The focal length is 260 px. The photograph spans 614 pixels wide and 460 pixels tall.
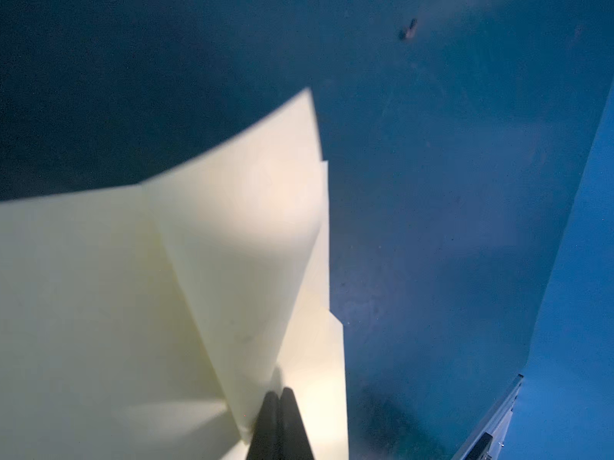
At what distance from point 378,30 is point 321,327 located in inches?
4.14

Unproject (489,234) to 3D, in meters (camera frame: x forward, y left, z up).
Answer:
(0.202, -0.130, -0.004)

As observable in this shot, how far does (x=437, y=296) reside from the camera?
170mm

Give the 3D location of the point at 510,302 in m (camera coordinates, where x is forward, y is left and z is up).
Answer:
(0.279, -0.202, -0.069)

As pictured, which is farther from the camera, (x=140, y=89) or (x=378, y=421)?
(x=378, y=421)

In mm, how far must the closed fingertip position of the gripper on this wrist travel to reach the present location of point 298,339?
18

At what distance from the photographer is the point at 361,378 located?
13.3 cm

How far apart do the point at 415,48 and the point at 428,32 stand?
11 mm

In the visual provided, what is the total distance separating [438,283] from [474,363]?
141 millimetres

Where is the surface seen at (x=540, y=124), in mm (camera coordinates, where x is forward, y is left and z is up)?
(221, -176, 75)

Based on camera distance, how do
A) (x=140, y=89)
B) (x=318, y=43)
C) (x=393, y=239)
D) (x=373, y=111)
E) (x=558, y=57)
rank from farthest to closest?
(x=558, y=57) > (x=393, y=239) > (x=373, y=111) > (x=318, y=43) > (x=140, y=89)

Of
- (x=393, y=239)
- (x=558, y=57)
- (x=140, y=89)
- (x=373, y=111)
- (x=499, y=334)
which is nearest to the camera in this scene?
(x=140, y=89)

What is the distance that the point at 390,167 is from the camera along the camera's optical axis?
4.53 inches

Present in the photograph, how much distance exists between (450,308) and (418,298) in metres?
0.050

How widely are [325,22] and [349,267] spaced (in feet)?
0.263

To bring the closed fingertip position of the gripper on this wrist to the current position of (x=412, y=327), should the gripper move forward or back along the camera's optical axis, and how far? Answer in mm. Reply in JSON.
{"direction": "forward", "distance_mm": 67}

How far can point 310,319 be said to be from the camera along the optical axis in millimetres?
100

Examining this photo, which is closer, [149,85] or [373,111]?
[149,85]

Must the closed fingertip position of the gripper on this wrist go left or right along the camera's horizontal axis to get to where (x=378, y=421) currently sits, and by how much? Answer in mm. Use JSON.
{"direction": "right", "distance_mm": 53}

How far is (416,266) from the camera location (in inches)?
5.73

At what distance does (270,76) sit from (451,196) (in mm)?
124

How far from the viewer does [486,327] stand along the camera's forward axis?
25.1 centimetres

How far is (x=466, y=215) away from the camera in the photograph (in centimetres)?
17.2

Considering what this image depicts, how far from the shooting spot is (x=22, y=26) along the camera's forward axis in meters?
0.043

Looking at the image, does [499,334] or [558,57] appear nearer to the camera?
[558,57]

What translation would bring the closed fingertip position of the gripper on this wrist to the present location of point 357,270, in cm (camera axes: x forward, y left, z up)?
(2.3, -3.2, 3.8)

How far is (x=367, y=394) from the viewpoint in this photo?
0.140 m
